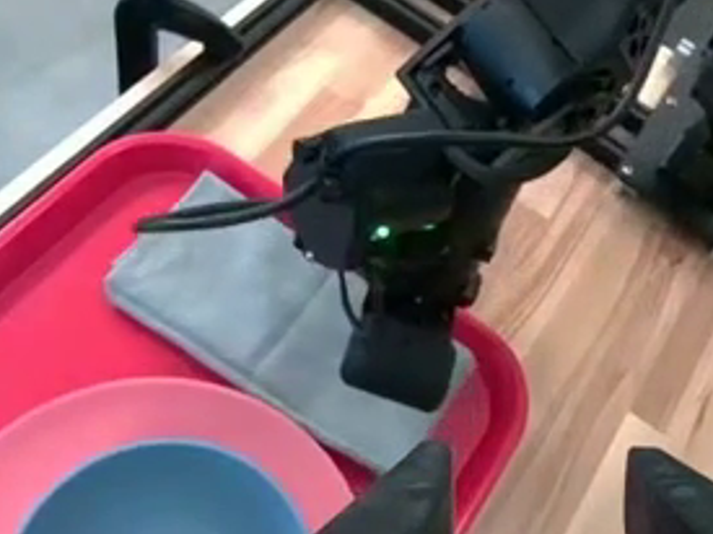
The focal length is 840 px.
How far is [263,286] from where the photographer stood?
0.597 meters

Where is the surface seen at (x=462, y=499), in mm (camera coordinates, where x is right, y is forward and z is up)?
(70, 536, -152)

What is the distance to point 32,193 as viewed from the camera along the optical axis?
608 mm

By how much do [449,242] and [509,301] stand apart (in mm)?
198

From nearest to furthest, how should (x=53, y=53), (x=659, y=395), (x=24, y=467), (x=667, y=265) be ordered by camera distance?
(x=24, y=467) → (x=659, y=395) → (x=667, y=265) → (x=53, y=53)

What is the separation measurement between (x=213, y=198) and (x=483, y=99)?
0.275 m

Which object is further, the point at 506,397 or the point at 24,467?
the point at 506,397

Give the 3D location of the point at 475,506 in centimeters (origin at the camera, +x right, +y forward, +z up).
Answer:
(7.8, 53.0, -15.6)

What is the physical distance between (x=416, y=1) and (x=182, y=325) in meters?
0.390

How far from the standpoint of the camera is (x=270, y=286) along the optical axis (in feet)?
1.962

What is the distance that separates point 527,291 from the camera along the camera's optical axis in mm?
653

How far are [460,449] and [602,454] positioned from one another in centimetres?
11.2

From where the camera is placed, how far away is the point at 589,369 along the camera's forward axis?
24.61 inches

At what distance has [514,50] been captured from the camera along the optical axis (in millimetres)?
394

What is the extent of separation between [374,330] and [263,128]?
273 millimetres

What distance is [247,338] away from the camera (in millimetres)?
573

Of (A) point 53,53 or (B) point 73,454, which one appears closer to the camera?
(B) point 73,454

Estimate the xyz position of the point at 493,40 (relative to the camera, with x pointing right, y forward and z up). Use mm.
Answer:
(66, 399, 106)

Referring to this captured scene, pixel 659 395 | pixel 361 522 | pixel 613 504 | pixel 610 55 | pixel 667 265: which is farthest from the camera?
pixel 667 265

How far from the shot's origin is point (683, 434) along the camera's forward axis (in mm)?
609

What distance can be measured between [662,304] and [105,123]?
455 mm

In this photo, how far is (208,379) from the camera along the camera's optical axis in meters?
0.565

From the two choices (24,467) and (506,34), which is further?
(24,467)
